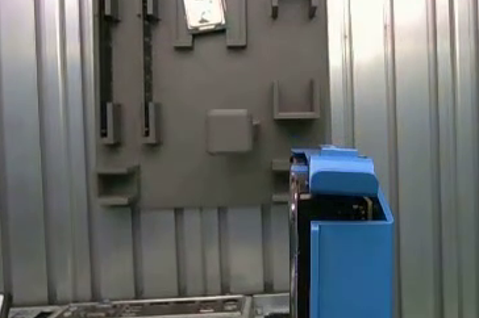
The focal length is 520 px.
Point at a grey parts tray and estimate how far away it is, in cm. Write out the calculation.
Position in the image: (213, 65)
Edge pixels: (94, 88), (327, 83)
Apparent size = sqrt((327 - 94)^2 + (88 - 83)^2) = 233 px
Physical size: about 20.3 cm
Depth = focal length * physical size / apparent size = 520 * 20.3 / 233 = 45.3 cm
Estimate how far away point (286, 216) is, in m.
0.483
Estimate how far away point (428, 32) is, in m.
0.488
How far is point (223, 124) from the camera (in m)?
0.332
